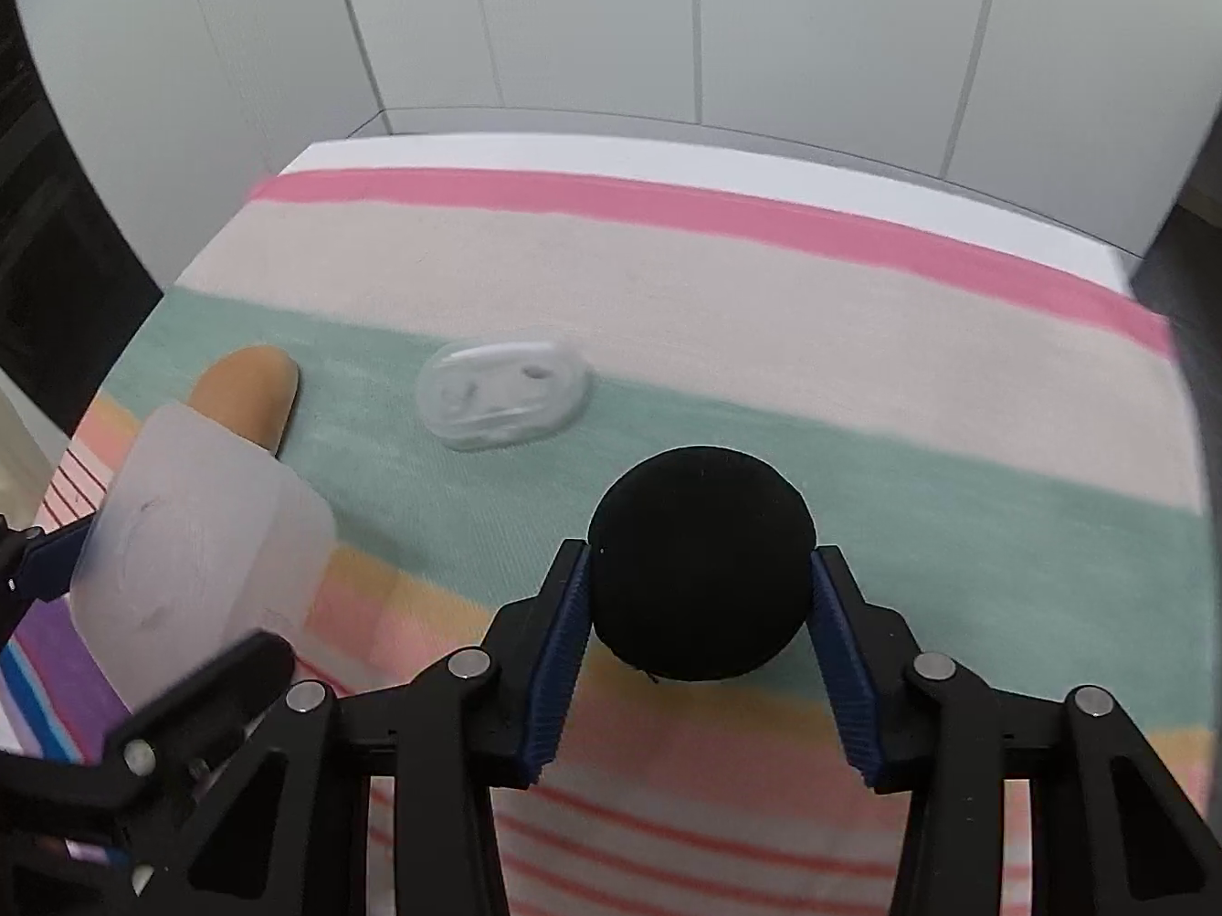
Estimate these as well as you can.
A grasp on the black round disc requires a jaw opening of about 5 cm.
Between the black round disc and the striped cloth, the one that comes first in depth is the black round disc.
